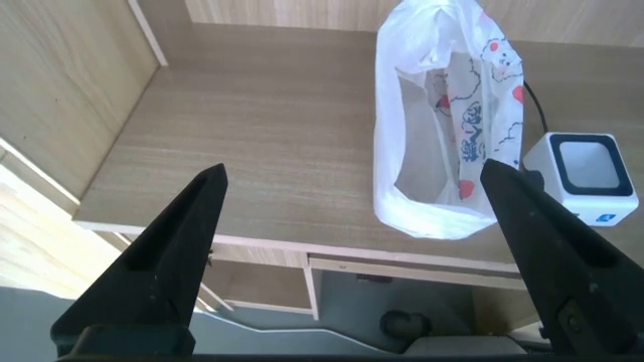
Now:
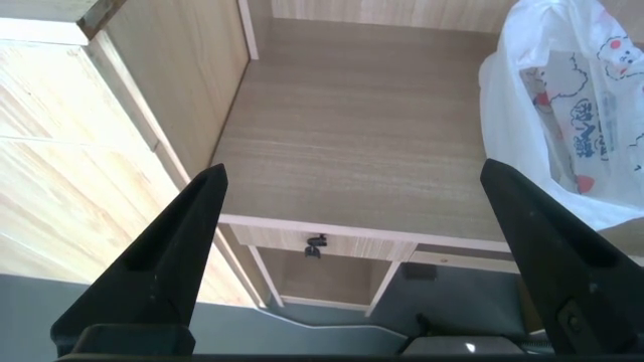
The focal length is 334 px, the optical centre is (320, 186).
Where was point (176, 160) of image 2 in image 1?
[39, 170]
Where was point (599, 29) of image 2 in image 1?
[480, 31]
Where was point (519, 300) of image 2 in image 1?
[472, 302]
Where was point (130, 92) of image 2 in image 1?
out of view
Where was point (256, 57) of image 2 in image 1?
[164, 63]
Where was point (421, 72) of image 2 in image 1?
[329, 76]
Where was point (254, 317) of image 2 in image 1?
[205, 321]
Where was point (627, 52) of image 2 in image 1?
[504, 55]
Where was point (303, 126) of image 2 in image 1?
[197, 132]
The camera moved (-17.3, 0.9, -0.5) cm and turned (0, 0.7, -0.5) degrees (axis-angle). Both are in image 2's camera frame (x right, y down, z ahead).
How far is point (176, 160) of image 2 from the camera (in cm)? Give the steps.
Same point in image 1: (39, 170)
Lens distortion: small
Corrected for the turn = (39, 170) rotated by (0, -0.7, 0.5) degrees = (32, 167)
Shift in x = 32 - 176 = -144 px
Pixels from centre = 32 - 320 = -288 px
Depth = (focal length · move right - pixels from centre · move ahead) / shift = (334 · (-17.3) - (-288) · (-0.5)) / (-144) = (-5778.2 - 144) / (-144) = -5922.2 / (-144) = 41.1 cm
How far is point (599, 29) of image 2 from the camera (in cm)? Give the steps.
Same point in image 1: (480, 31)
Lens distortion: small
Corrected for the turn = (480, 31) rotated by (0, -0.7, 0.5) degrees = (476, 33)
Shift in x = 476 - 599 = -123 px
Pixels from centre = 476 - 320 = 156 px
Depth = (focal length · move right - pixels from centre · move ahead) / shift = (334 · (-17.3) - 156 · (-0.5)) / (-123) = (-5778.2 - (-78)) / (-123) = -5700.2 / (-123) = 46.3 cm
